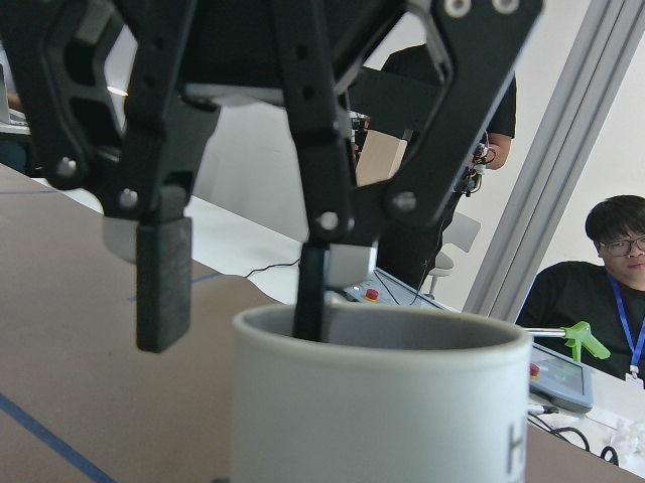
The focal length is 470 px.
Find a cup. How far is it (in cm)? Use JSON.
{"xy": [410, 394], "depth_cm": 9.9}
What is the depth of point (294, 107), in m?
0.12
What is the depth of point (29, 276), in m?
0.57
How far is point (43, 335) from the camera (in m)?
0.47
